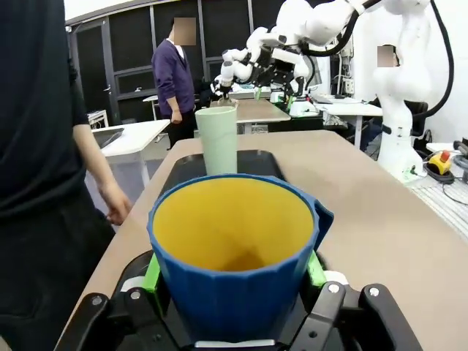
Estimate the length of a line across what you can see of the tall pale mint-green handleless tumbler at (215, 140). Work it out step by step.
Real size ≈ 7.3 cm
Opposite edges: (202, 142), (236, 138)
Size in pixels = √((236 − 202)² + (142 − 138)²) = 34 px
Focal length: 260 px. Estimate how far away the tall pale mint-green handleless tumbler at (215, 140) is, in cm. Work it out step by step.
Depth = focal length × real size ÷ size in pixels = 260 × 7.3 ÷ 34 = 55.8 cm
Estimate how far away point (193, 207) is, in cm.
13.8
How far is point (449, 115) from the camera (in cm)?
222.7
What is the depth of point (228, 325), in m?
0.096
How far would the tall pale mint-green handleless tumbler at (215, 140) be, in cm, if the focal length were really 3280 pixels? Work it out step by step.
Depth = focal length × real size ÷ size in pixels = 3280 × 7.3 ÷ 34 = 704.2 cm
